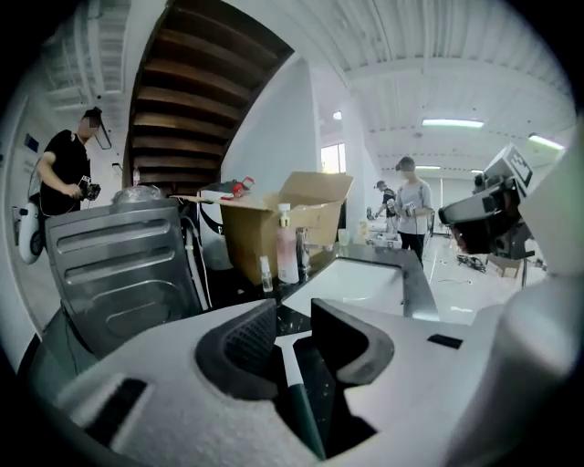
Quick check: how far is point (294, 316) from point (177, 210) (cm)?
~50.1 centimeters.
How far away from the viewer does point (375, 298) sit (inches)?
~13.8 inches.
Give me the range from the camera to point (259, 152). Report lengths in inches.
~57.5 inches.
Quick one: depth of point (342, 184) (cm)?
~90.2 centimeters.
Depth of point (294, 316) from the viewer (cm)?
~29.4 centimeters.
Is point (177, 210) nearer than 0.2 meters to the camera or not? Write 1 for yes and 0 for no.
0
